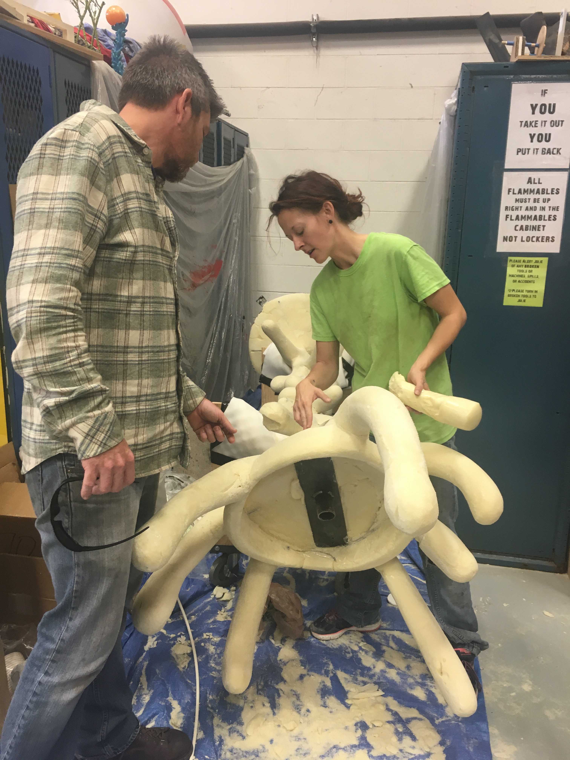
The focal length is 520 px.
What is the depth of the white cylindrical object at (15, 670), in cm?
141.5
